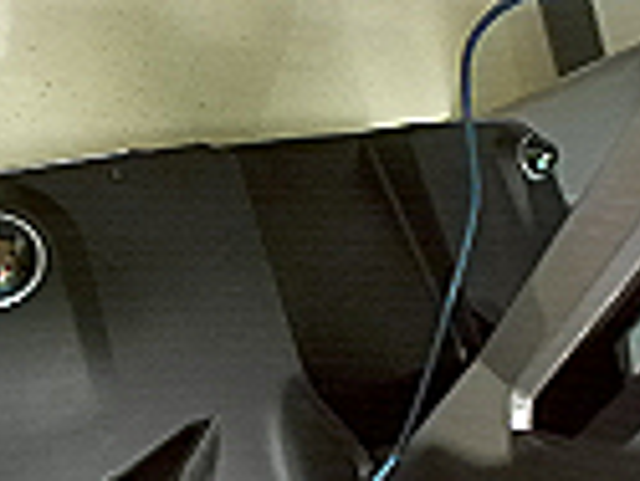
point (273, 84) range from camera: 72.9 cm
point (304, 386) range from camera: 33.2 cm
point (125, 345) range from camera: 28.5 cm
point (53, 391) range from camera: 26.2 cm
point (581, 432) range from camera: 23.1 cm
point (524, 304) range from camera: 23.5 cm
